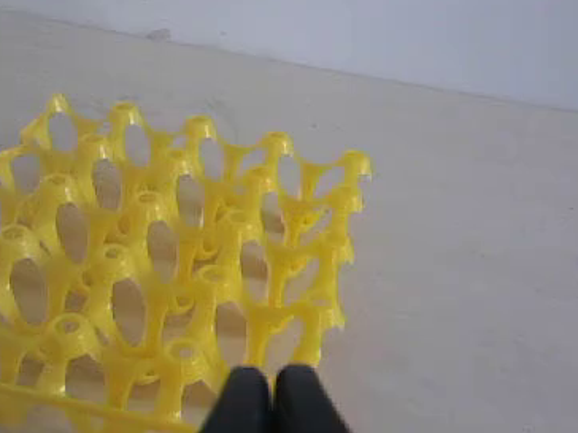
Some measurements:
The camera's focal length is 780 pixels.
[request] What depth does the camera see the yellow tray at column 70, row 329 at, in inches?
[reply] 12.8 in
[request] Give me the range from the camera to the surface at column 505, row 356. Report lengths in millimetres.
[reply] 399 mm
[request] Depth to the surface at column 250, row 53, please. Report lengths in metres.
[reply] 0.686 m
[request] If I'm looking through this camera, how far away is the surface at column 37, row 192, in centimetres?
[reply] 40.5 cm
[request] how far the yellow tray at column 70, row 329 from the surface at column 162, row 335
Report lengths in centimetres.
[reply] 5.8 cm
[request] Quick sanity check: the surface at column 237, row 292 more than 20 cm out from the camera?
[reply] yes
